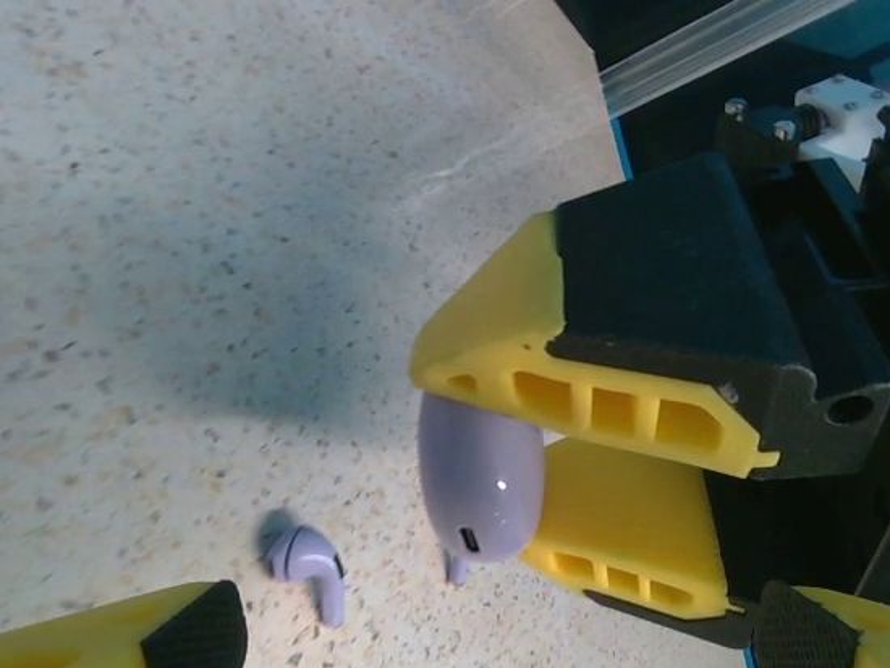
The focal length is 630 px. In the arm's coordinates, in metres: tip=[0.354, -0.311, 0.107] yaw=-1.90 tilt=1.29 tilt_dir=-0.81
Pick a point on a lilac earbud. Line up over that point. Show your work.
Lilac earbud: pixel (306, 566)
Going straight down, the gripper lands at: (135, 661)
Gap right in the picture: about 0.033 m
Gap up in the picture: about 0.028 m
Picture right, in the arm's axes = (cos(yaw), sin(yaw)) = (cos(-1.90), sin(-1.90)) = (-0.323, -0.946)
Picture up, in the arm's axes = (-sin(yaw), cos(yaw)) = (0.946, -0.323)
Move = gap right * picture right + gap up * picture up = 0.033 * (-0.323, -0.946) + 0.028 * (0.946, -0.323) = (0.016, -0.040) m
New position = tip + move = (0.354, -0.311) + (0.016, -0.040) = (0.370, -0.351) m
Length of the move = sqrt(0.016^2 + (-0.040)^2) = 0.043 m
Lined up before the move (within 0.02 m)? 0.043 >= 0.02, so no
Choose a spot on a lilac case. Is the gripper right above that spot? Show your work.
Lilac case: pixel (479, 487)
Going straight down, the gripper lands at: (135, 661)
Gap right in the picture: about 0.010 m
Gap up in the picture: about 0.027 m
Picture right, in the arm's axes = (cos(yaw), sin(yaw)) = (cos(-1.90), sin(-1.90)) = (-0.323, -0.946)
Picture up, in the arm's axes = (-sin(yaw), cos(yaw)) = (0.946, -0.323)
Move = gap right * picture right + gap up * picture up = 0.010 * (-0.323, -0.946) + 0.027 * (0.946, -0.323) = (0.022, -0.018) m
New position = tip + move = (0.354, -0.311) + (0.022, -0.018) = (0.376, -0.329) m
Length of the move = sqrt(0.022^2 + (-0.018)^2) = 0.028 m
Lined up (within 0.02 m)? 0.028 >= 0.02, so no
